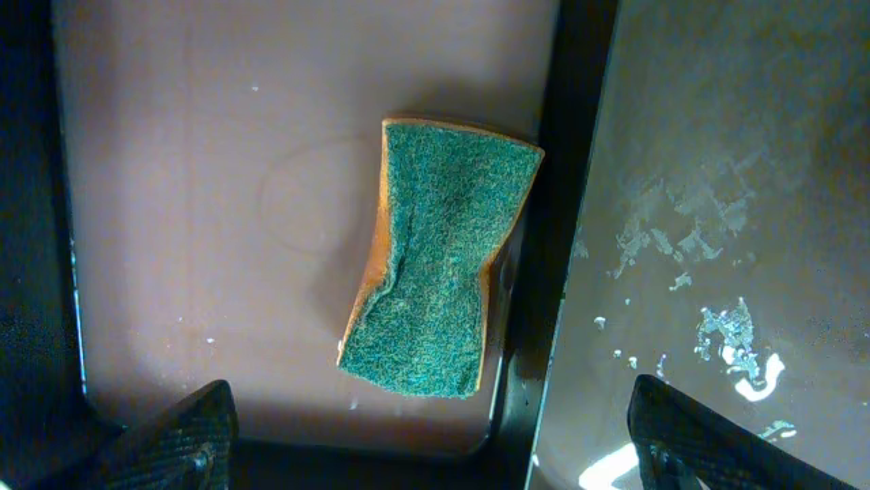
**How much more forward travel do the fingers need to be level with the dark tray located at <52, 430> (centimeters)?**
Approximately 4.9 centimeters

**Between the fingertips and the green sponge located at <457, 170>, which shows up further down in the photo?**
The fingertips

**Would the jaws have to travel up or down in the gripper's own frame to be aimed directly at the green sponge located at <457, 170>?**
Up

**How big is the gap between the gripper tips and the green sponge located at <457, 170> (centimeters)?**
Approximately 7.3 centimeters

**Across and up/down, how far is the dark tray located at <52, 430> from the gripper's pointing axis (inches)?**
Left 5.8 inches / down 2.6 inches

